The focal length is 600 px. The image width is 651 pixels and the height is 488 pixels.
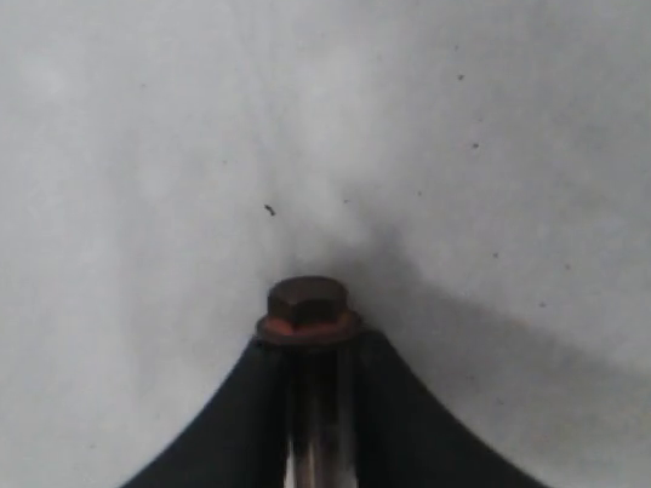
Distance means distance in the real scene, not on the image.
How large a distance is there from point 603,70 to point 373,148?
0.043m

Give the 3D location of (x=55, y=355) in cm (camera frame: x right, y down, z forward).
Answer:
(-6.3, 2.6, 14.2)

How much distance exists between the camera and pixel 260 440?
0.275 feet

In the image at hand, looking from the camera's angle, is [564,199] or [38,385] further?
[38,385]

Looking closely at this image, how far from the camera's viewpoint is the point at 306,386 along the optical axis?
11.1 centimetres

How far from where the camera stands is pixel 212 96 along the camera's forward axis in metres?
0.125

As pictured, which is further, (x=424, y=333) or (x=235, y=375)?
(x=424, y=333)

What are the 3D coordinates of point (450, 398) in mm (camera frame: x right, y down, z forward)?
(25, 31, 124)

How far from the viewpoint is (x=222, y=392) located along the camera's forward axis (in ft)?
0.306

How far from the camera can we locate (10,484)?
0.493 feet

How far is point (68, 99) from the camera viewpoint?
132 mm

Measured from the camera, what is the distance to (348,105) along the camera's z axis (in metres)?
0.120

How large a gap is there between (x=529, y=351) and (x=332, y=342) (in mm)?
40

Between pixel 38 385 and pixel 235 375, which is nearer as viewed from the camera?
pixel 235 375

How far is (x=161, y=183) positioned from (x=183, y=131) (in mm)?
13

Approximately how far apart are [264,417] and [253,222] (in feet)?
0.158

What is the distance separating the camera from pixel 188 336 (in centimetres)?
13.4
